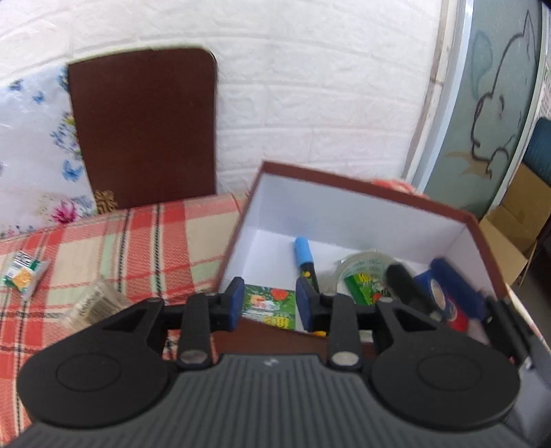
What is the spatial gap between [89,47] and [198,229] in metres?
0.31

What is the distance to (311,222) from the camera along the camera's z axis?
0.32 m

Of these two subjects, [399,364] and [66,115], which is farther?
[66,115]

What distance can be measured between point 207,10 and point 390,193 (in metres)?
0.34

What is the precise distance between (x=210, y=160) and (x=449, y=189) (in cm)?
78.4

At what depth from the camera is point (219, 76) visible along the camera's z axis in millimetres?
327

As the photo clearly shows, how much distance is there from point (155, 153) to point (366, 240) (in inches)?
12.55

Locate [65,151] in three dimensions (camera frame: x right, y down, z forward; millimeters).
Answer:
(-292, -103, 276)

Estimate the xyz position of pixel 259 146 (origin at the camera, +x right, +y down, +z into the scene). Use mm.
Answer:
(-16, -130, 426)

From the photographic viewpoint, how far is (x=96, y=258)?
11.07 inches

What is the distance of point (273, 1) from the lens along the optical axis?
27.2 centimetres

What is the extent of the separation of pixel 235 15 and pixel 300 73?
144 millimetres

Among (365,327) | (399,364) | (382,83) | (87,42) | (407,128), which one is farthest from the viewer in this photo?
(407,128)

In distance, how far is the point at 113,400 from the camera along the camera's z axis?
0.04 metres

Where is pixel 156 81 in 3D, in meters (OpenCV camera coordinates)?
(-0.148, -0.186, 0.280)

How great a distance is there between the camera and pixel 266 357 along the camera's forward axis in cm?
6.0

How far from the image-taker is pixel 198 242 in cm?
32.2

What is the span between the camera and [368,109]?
1.478ft

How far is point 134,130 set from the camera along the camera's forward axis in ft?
1.01

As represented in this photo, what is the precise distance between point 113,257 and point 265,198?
0.21 m

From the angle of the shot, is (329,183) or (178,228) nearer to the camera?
(329,183)

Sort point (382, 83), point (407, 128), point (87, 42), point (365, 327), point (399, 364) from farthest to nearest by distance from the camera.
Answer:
point (407, 128)
point (382, 83)
point (87, 42)
point (365, 327)
point (399, 364)

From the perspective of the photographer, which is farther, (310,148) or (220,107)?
(310,148)
